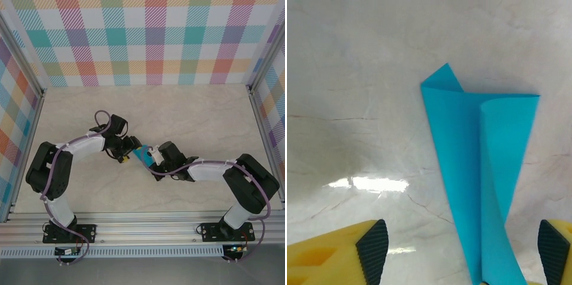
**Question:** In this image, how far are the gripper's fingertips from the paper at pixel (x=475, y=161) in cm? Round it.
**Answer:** 5

